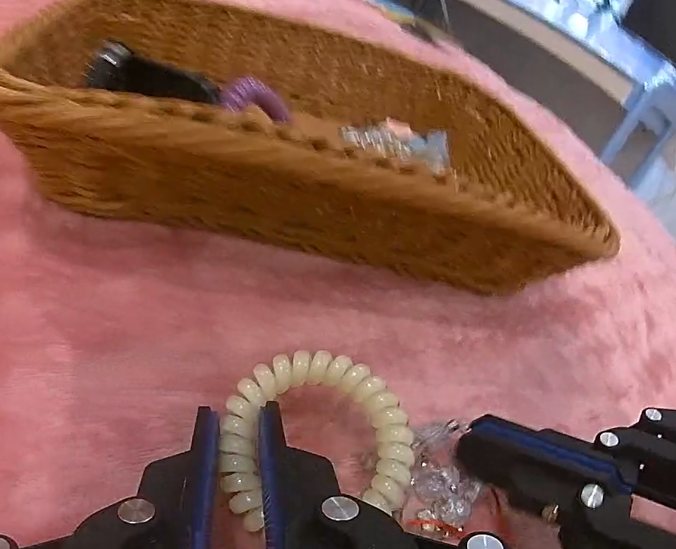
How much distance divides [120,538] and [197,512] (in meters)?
0.016

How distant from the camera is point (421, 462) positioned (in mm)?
143

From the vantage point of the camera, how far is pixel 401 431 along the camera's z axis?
4.76 inches

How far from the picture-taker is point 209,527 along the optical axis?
7.3cm

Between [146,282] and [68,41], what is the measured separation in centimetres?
13.2

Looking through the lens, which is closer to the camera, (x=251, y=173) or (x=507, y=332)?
(x=251, y=173)

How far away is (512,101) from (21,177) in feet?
2.310

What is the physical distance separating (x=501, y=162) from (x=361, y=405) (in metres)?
0.213

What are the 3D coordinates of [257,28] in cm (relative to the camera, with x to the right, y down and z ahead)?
(-4.3, -15.5, 26.2)

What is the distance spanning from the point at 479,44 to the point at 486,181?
6.471 ft

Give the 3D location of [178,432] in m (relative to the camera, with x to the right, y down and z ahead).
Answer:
(-0.044, 0.044, 0.120)

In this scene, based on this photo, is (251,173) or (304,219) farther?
(304,219)

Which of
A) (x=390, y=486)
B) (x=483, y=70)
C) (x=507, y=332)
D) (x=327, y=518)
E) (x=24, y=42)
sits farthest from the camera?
(x=483, y=70)

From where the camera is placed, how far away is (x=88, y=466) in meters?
0.101

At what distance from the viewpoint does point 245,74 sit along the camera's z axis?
0.888 feet

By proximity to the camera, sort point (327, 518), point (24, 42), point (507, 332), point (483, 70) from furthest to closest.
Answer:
point (483, 70) > point (507, 332) > point (24, 42) > point (327, 518)

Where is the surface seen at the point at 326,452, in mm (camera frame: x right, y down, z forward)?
(-2, 54, 135)

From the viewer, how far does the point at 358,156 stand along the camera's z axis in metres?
0.144

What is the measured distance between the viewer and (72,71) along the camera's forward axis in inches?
7.21

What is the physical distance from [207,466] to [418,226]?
0.400 feet

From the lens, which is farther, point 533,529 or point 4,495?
point 533,529

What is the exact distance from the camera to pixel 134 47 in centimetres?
24.2

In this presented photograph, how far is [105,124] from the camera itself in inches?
4.45
